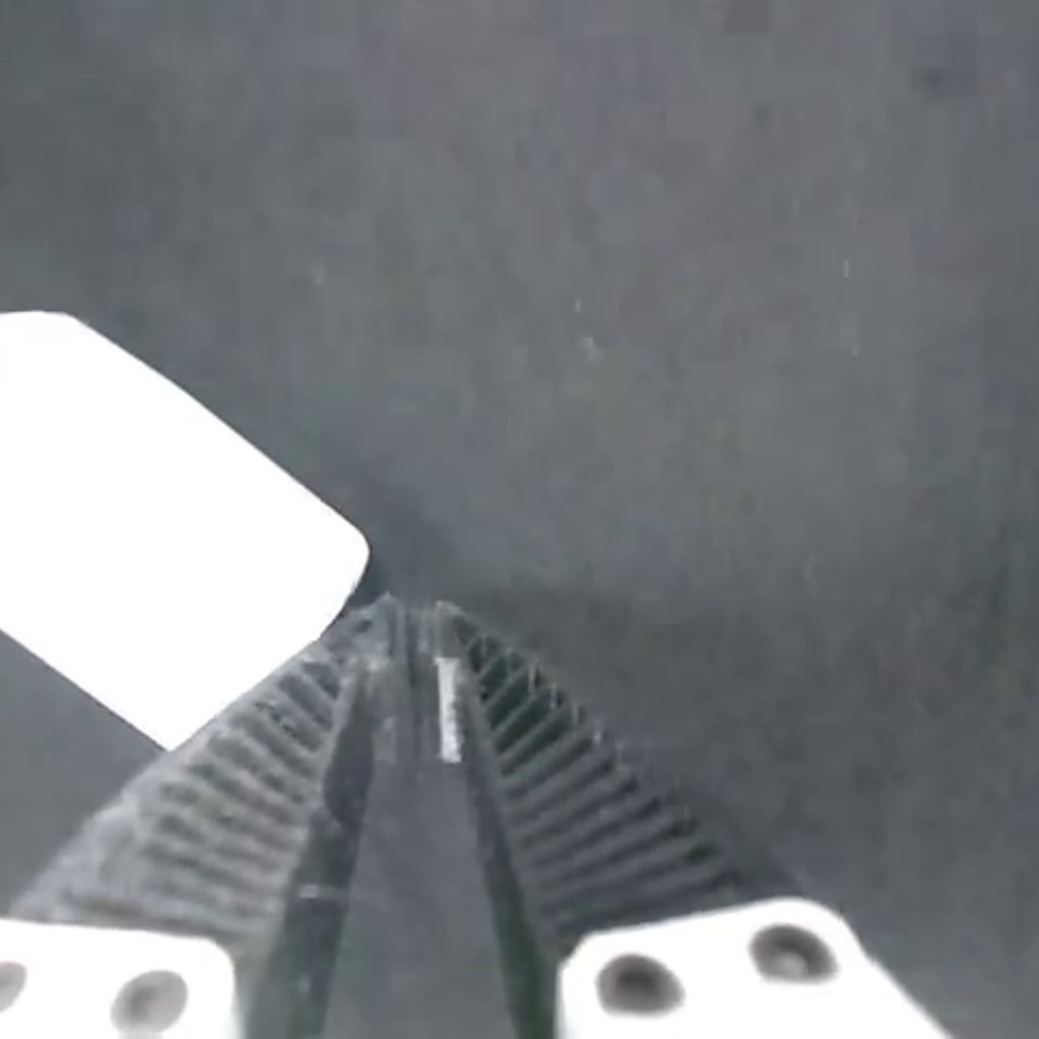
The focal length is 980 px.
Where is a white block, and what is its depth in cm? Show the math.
Location: (107, 520)
Edge pixels: (3, 631), (178, 389)
Size in the image = √((178 - 3)² + (631 - 389)²) = 299 px
Actual size ≈ 3.7 cm
Distance from the camera = focal length · actual size / size in the image = 980 · 3.7 / 299 = 12.1 cm
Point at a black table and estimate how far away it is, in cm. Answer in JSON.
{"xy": [776, 323], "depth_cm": 11.7}
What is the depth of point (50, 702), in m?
0.129
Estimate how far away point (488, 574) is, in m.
0.125
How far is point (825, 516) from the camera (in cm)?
12.2
